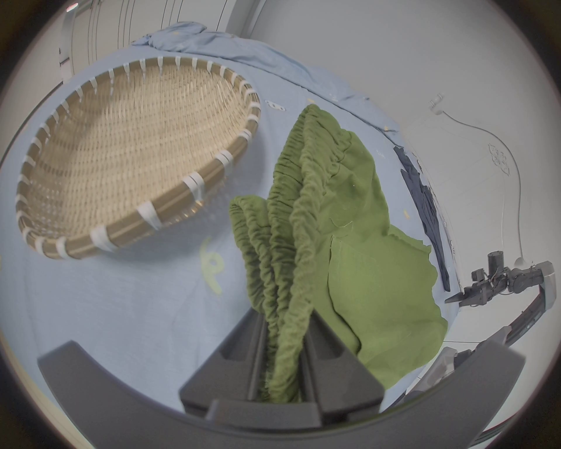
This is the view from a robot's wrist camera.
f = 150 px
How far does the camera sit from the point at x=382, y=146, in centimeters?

I'd say 52.3 cm.

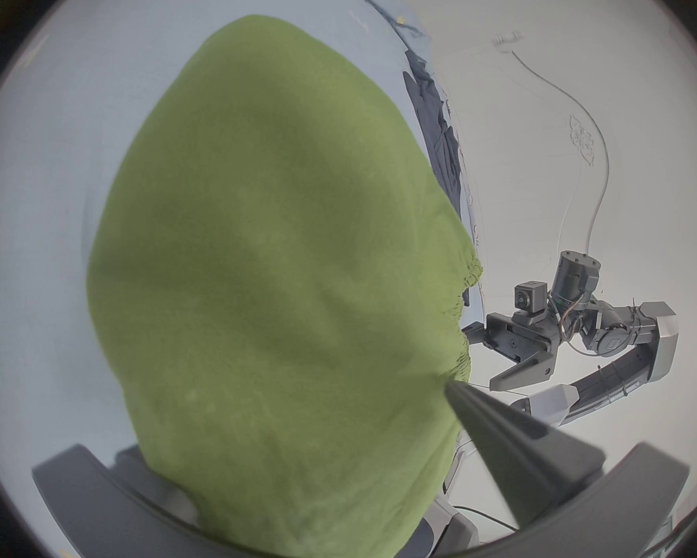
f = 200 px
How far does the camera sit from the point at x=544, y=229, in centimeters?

I'd say 55.4 cm.

